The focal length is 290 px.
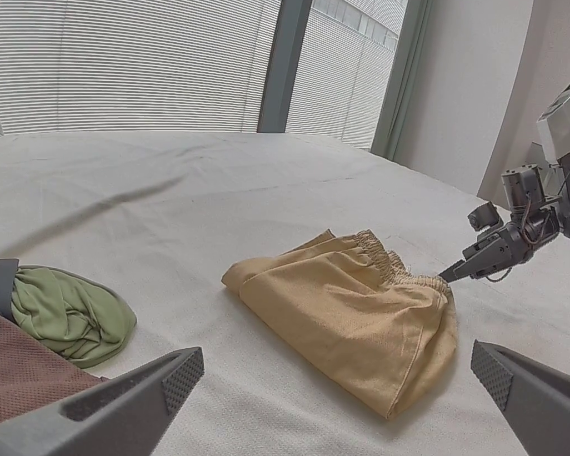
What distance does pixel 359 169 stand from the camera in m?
1.073

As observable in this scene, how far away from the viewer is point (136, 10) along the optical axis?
2.936ft

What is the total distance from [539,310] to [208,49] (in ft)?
4.909

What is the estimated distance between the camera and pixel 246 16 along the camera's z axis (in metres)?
1.202

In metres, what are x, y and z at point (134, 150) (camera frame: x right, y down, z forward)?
(-0.457, -0.224, 0.808)

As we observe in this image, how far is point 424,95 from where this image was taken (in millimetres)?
1867

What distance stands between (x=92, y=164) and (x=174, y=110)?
2.187ft

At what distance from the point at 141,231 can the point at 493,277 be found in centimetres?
64.5

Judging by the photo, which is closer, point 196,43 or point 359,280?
point 359,280

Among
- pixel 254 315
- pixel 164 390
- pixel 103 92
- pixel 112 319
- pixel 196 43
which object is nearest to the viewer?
pixel 164 390

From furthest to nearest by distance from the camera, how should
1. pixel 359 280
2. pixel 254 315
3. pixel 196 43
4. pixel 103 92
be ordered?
pixel 196 43 > pixel 103 92 > pixel 359 280 > pixel 254 315

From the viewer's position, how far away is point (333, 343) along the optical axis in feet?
0.869

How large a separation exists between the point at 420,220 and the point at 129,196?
0.668 m

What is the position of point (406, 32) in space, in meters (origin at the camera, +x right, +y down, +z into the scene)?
(0.841, -1.414, 1.670)

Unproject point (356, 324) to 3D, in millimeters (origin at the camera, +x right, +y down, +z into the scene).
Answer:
(72, 102, 287)

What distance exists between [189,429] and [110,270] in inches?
9.00

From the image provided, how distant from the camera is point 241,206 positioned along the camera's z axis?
59.1 cm

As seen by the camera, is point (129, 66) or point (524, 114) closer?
point (129, 66)

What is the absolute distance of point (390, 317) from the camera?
29.6 cm

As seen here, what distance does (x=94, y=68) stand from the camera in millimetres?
902

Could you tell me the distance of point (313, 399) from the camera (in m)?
0.249

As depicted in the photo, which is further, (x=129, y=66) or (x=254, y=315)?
(x=129, y=66)

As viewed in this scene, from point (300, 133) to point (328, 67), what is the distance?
449 millimetres
